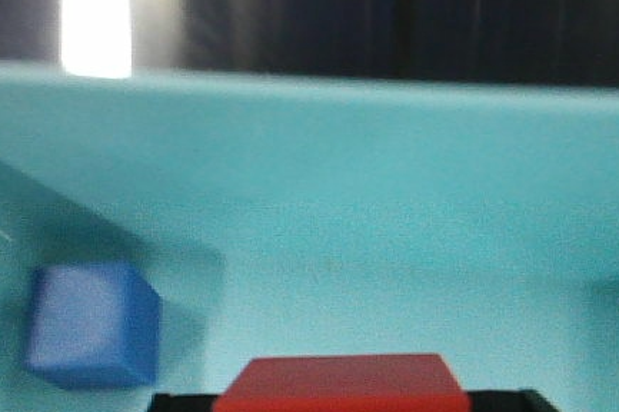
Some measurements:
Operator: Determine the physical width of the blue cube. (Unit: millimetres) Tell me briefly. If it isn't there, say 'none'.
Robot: Best guess: 42 millimeters.
